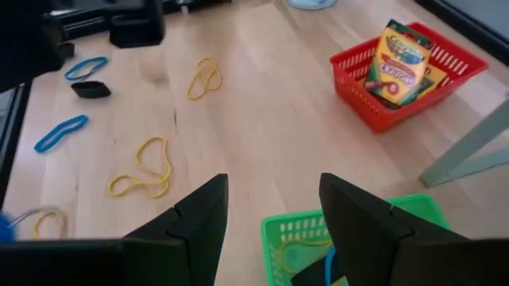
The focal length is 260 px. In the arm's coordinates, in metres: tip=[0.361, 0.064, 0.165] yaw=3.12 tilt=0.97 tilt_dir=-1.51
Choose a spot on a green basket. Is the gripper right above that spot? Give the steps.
Green basket: at (296, 226)
Where the gripper would land: (284, 262)
Gap right in the image ≈ 0.012 m
Gap up in the image ≈ 0.025 m
Image right, in the arm's axes = (cos(yaw), sin(yaw)) = (cos(3.12), sin(3.12)) = (-1.000, 0.022)
Image up, in the arm's axes = (-sin(yaw), cos(yaw)) = (-0.022, -1.000)
Move = gap right · image right + gap up · image up = 0.012 · (-1.000, 0.022) + 0.025 · (-0.022, -1.000) = (-0.013, -0.025) m
Target = tip + move = (0.361, 0.064) + (-0.013, -0.025) = (0.348, 0.039) m
Distance to move = √((-0.013)² + (-0.025)²) = 0.028 m
Lined up (within 0.02 m)? 0.028 ≥ 0.02, so no
